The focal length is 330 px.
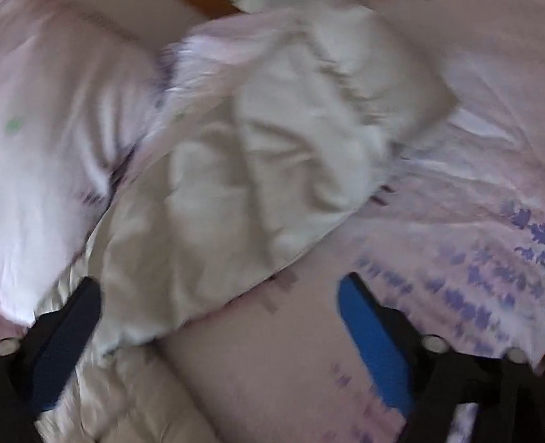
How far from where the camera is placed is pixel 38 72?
1.001ft

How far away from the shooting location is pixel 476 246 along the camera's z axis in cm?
13.6

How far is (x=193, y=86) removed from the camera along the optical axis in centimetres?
37.8

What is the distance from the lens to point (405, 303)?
0.153m

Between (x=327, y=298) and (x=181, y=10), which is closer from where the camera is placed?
(x=327, y=298)

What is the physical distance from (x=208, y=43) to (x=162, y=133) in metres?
0.143

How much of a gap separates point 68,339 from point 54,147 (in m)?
0.374

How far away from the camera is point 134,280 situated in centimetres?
22.1

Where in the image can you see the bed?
(511,185)

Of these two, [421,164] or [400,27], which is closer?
[421,164]

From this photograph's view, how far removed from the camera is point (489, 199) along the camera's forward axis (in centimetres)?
13.7

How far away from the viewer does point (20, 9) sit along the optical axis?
0.269 metres

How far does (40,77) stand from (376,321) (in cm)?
44.6

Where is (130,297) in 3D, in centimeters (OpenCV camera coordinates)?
(-10.2, 5.8, 21.8)

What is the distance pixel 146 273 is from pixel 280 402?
0.428 feet

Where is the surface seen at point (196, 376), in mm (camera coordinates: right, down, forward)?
(-55, 123, 230)

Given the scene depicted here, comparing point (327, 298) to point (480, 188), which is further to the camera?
point (327, 298)

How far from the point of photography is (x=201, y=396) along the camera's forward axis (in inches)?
8.61
